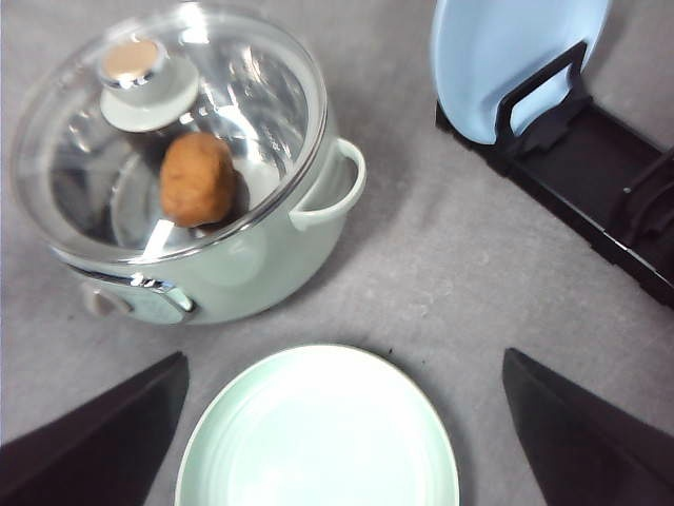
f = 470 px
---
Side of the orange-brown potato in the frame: left.
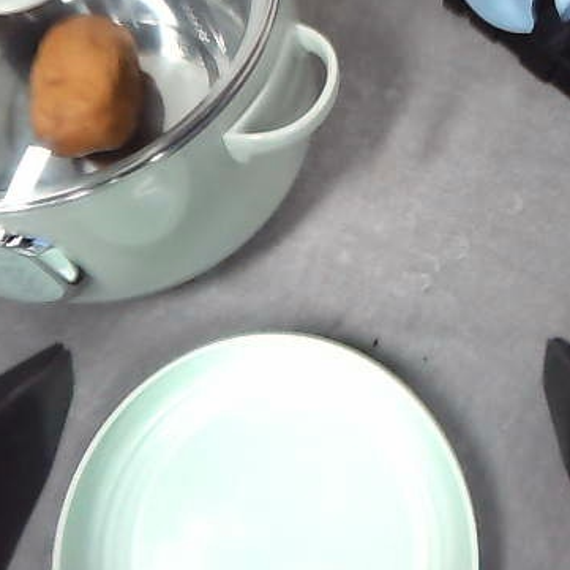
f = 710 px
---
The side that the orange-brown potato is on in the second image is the left.
